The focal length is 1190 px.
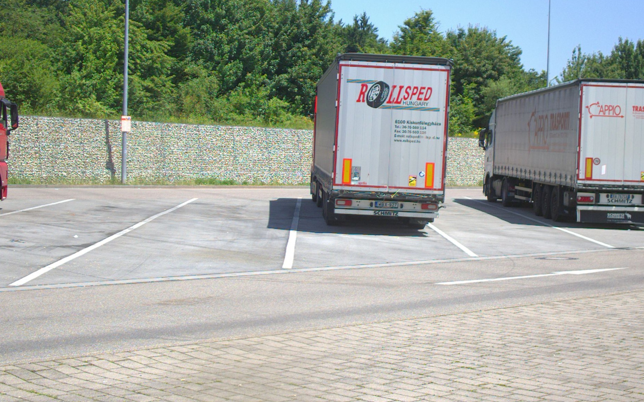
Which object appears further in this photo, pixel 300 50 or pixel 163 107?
pixel 300 50

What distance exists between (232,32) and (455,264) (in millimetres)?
38536

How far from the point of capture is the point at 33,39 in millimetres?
49384

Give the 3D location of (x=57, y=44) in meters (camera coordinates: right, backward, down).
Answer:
(-11.31, -50.93, -6.67)

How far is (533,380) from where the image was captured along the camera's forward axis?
8259 millimetres

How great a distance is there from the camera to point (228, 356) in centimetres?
883

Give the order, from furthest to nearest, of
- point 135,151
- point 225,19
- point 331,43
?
point 331,43 → point 225,19 → point 135,151

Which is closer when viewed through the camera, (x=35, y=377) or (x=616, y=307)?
(x=35, y=377)

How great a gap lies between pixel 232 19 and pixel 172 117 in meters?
7.58

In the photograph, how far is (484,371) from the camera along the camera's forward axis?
8525 millimetres

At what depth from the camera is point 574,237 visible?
28.7 meters

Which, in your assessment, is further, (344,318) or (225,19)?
(225,19)

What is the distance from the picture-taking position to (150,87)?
5189 centimetres

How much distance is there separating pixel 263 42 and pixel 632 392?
1998 inches

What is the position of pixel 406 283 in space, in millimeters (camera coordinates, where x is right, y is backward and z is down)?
(1172, -16618, 1136)

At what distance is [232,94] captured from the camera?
57722mm

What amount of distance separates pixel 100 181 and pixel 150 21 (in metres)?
10.7

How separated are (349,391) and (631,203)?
2585 centimetres

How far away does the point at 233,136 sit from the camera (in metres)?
52.8

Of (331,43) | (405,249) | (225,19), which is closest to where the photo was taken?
(405,249)

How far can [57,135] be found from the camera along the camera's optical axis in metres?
46.4

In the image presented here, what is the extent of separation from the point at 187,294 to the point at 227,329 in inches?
131

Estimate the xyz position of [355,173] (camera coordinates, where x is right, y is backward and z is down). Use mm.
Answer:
(749, -26708, -612)
